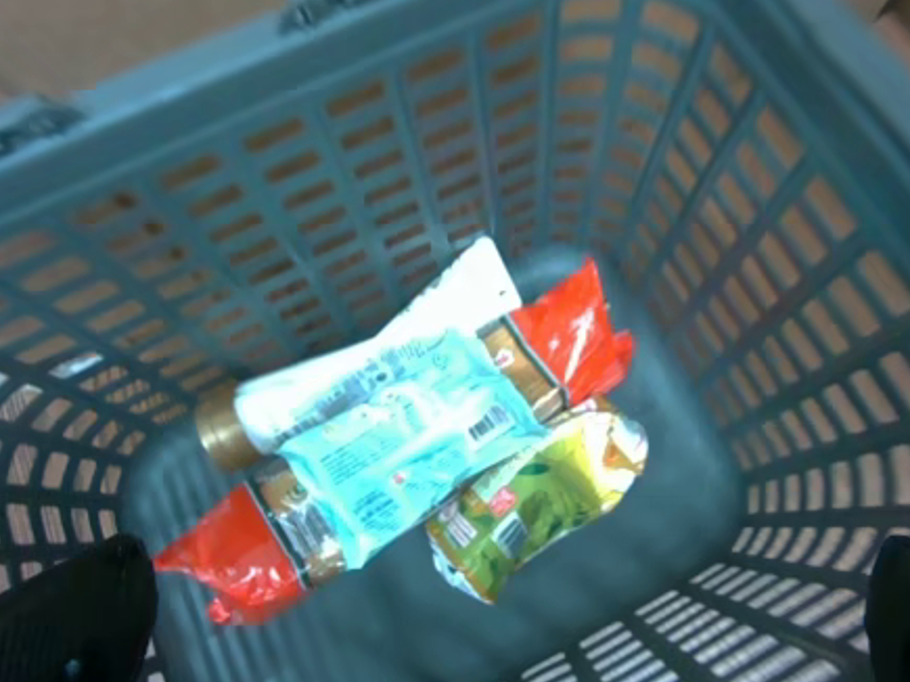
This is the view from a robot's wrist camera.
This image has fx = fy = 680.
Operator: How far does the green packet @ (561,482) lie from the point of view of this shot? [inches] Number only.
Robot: 15.2
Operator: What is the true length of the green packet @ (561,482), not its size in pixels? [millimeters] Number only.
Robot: 137
